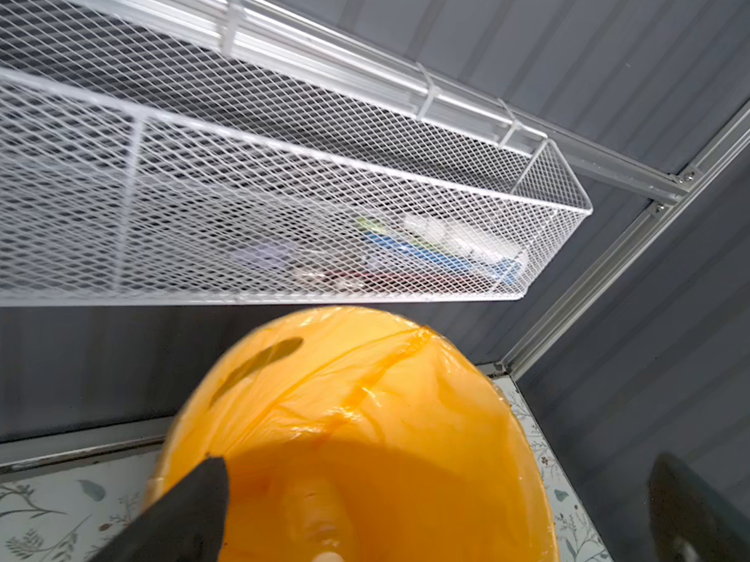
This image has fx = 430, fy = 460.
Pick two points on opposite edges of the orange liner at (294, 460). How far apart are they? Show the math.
Real size: about 25.8 cm
Edge pixels: (159, 460), (535, 460)
Size in the image = 535 - 159 = 376 px
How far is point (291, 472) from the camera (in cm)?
42.0
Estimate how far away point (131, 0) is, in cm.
21.4
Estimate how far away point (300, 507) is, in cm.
40.7
